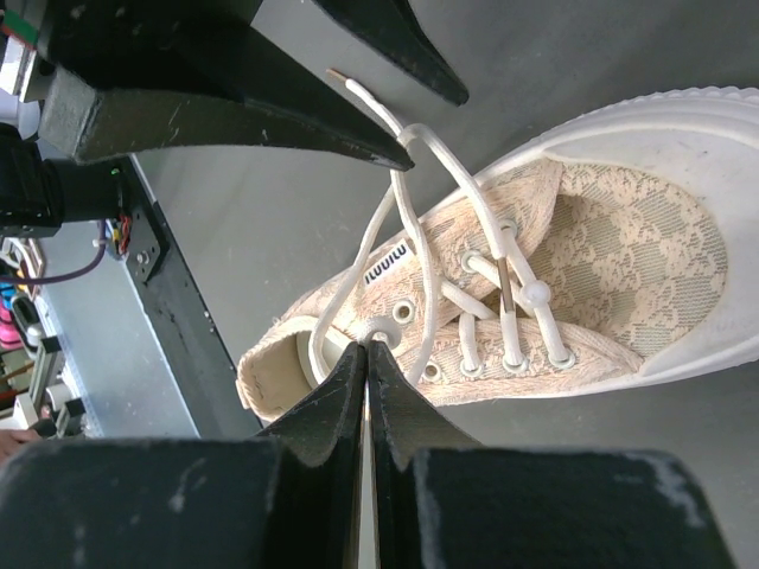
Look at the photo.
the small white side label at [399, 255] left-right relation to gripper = right
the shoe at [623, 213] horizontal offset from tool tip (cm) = right by 7.9
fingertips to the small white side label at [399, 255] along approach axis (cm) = 4.8
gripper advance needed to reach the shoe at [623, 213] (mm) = 29
